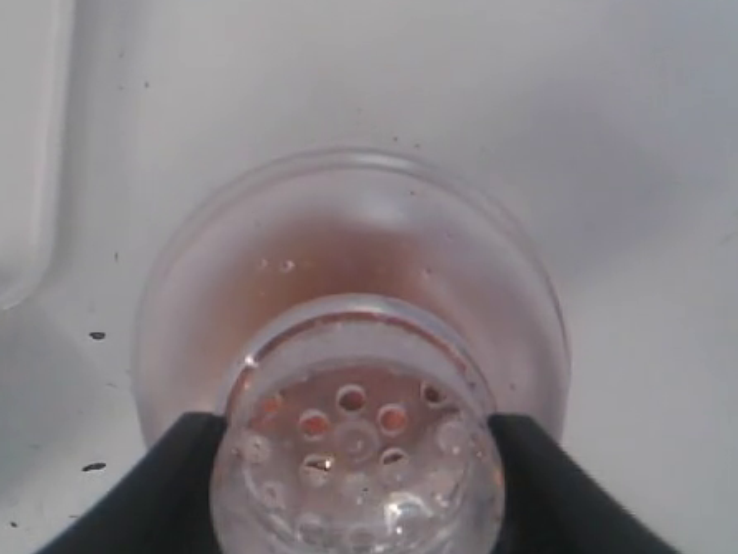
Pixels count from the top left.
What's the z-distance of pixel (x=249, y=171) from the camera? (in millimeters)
336

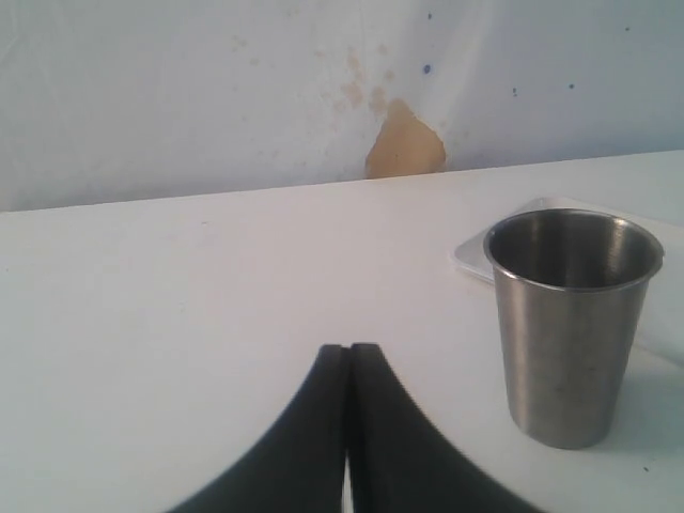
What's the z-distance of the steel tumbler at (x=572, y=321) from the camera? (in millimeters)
265

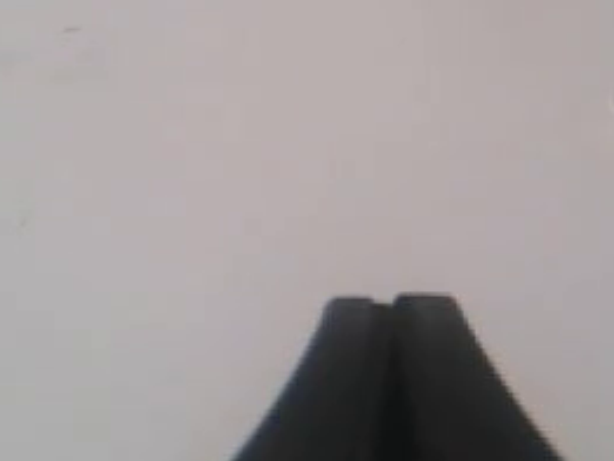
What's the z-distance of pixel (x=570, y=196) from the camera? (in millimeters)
470

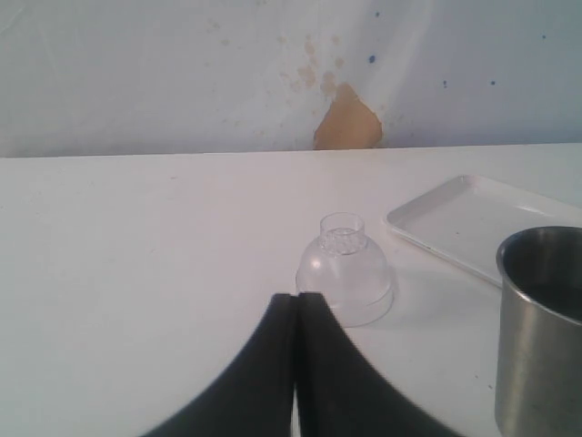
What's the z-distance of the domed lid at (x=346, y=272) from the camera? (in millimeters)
375

